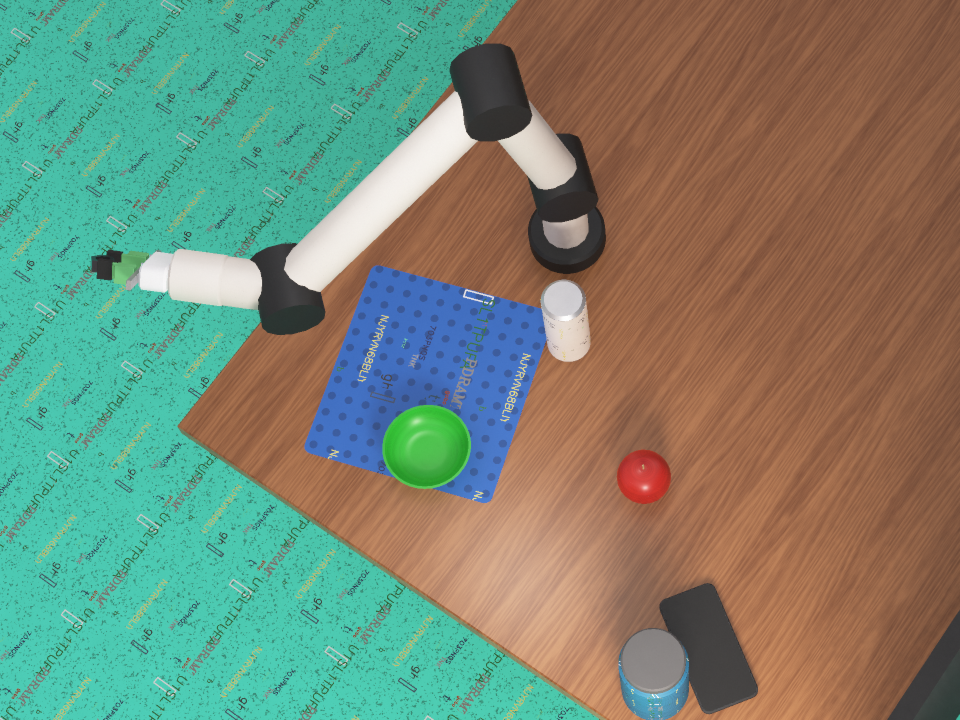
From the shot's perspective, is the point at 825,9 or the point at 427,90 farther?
the point at 427,90

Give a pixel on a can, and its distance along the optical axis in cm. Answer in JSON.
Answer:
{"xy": [566, 320], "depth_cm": 253.8}

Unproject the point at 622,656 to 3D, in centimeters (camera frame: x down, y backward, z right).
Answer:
(32.3, -237.5, 15.5)

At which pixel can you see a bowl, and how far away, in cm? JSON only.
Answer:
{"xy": [426, 446], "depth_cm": 262.9}

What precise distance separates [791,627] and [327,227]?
70.3cm

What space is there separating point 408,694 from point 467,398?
2.330 ft

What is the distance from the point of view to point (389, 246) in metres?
2.741

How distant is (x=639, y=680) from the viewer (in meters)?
2.363

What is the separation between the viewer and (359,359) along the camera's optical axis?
268.5 centimetres

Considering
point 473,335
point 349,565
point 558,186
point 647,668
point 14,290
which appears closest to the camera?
point 647,668

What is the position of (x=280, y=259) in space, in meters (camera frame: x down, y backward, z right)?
(-0.112, -2.438, -0.223)

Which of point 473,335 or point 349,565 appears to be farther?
point 349,565

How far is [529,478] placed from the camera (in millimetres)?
2606

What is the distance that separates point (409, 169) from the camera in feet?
7.749

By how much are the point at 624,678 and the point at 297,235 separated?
1.326m

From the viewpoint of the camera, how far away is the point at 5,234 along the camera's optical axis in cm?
355.2

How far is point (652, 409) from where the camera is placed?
262.5 cm

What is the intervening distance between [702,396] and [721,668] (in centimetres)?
33.8

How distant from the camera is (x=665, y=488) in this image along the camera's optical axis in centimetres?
254.7
